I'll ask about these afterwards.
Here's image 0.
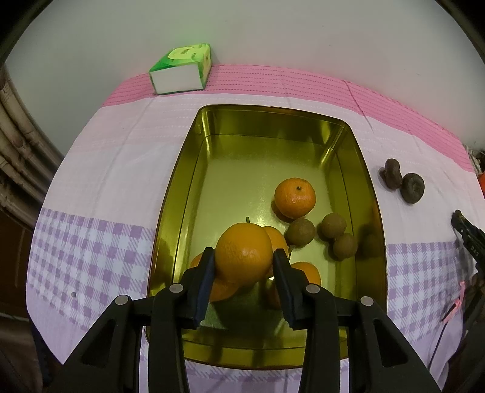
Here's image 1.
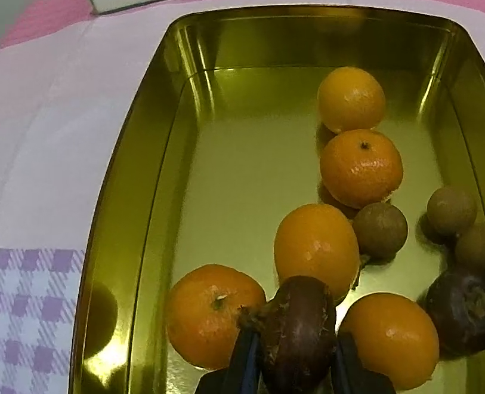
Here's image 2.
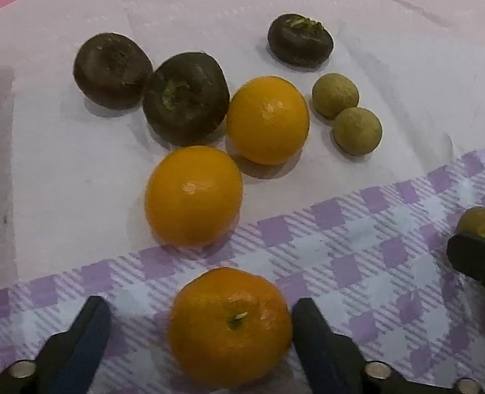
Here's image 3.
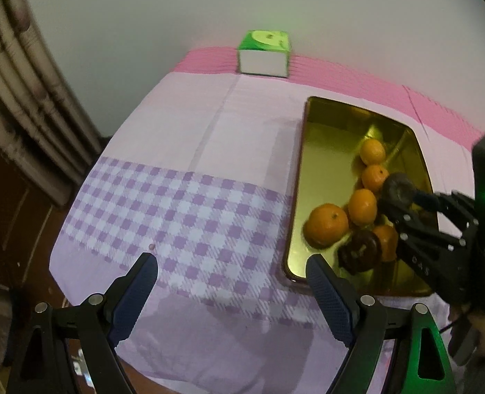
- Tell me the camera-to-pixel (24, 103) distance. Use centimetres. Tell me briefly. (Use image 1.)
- Somewhere near 26.9 centimetres.
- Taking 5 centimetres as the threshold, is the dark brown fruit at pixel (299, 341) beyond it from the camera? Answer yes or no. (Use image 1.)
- yes
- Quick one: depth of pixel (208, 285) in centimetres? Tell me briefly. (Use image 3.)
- 19.2 centimetres, roughly.
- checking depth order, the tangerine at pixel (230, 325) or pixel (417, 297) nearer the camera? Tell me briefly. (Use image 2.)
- The tangerine at pixel (230, 325) is nearer.
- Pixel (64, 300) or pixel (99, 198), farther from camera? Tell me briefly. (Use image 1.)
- It would be pixel (64, 300).
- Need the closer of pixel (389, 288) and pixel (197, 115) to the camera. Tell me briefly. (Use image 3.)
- Pixel (389, 288) sits closer.
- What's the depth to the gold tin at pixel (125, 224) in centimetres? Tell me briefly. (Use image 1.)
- 15.7 centimetres from the camera.
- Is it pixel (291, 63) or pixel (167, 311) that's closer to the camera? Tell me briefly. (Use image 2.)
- pixel (167, 311)
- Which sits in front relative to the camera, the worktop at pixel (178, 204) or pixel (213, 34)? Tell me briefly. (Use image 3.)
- Going with the worktop at pixel (178, 204).
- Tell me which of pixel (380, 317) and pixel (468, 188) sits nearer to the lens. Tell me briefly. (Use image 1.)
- Pixel (380, 317) is closer.
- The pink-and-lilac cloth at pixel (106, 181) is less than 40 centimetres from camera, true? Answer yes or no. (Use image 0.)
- yes
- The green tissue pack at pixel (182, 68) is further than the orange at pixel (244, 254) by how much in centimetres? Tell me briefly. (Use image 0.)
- 13.8 centimetres more distance.
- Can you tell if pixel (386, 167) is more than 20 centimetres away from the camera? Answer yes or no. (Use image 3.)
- yes
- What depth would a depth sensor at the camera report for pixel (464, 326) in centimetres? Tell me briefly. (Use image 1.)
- About 11.6 centimetres.
